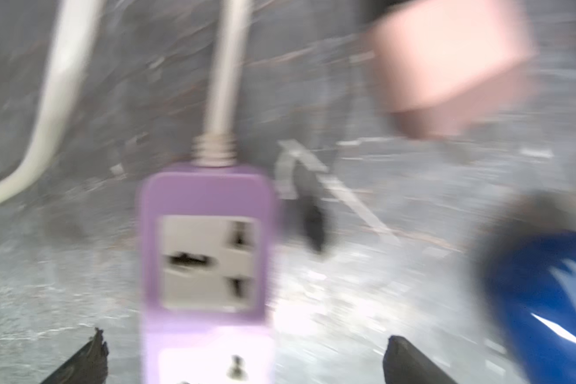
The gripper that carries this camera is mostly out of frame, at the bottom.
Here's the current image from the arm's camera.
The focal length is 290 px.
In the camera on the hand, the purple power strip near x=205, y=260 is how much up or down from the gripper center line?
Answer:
You need 1.7 centimeters up.
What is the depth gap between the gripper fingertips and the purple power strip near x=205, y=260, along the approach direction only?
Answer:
2.6 centimeters or so.
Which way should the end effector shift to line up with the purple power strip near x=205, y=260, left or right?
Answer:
Left, no doubt.
